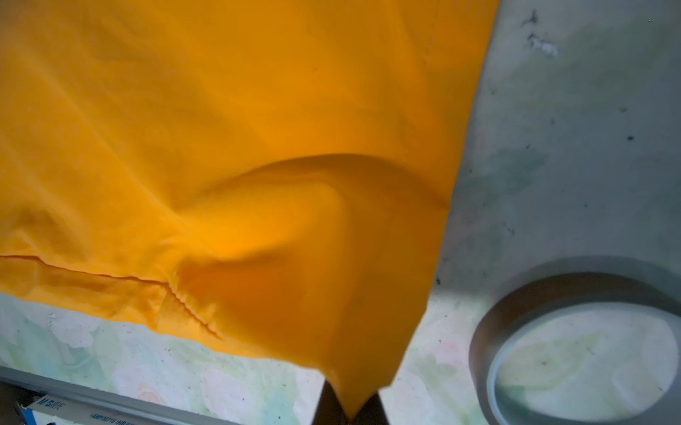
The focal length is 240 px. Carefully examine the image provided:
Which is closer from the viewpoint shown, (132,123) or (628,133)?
(628,133)

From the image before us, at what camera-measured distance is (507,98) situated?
0.305 ft

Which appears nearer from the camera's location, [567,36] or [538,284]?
[567,36]

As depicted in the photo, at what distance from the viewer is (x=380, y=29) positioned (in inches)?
3.57

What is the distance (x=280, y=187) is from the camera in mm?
111

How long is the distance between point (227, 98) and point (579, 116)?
14.3 centimetres

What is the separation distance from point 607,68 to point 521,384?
0.444 ft

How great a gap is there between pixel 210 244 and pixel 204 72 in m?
0.08

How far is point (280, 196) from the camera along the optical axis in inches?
4.39

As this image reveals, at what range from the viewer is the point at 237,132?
111 mm

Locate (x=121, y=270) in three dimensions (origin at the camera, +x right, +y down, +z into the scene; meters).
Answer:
(-0.153, 0.032, 0.164)

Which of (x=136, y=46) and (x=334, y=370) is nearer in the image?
(x=334, y=370)

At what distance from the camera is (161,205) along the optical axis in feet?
0.43

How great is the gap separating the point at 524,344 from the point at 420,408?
68 millimetres

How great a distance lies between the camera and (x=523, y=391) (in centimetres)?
12.5

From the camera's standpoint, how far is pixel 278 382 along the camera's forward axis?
16.3cm

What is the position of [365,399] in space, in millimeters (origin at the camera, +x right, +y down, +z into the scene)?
(6, 47, 67)
